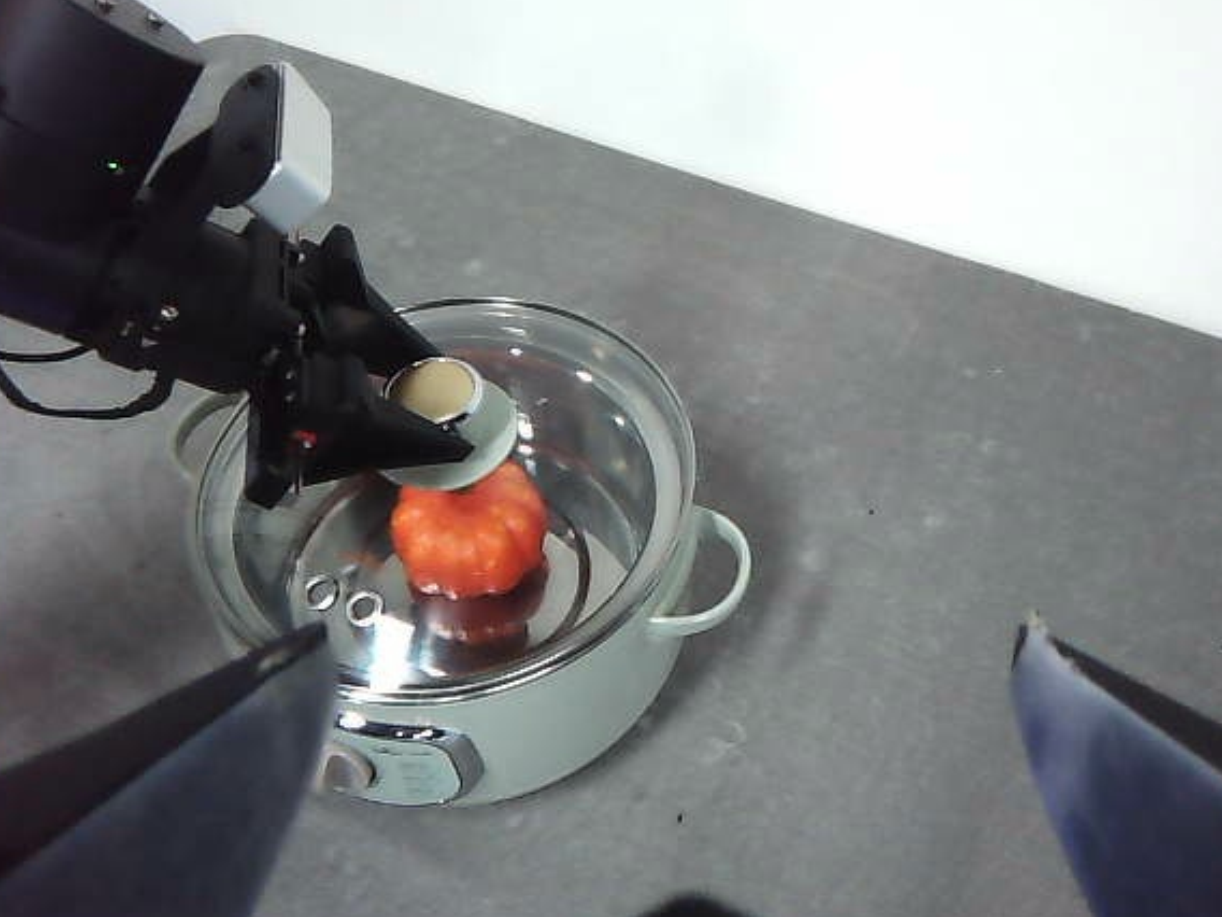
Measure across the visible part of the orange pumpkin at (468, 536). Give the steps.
True size ≈ 7.8 cm
Edges: (399, 553), (546, 517)
Apparent size = √((546 - 399)² + (553 - 517)²) = 151 px
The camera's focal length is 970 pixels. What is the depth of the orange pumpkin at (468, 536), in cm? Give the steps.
Distance = focal length × true size / apparent size = 970 × 7.8 / 151 = 50.1 cm
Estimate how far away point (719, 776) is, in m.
0.53
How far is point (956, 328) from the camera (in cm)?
77.1
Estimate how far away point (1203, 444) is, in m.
0.70
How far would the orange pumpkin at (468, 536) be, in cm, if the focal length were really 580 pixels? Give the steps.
Distance = focal length × true size / apparent size = 580 × 7.8 / 151 = 30.0 cm
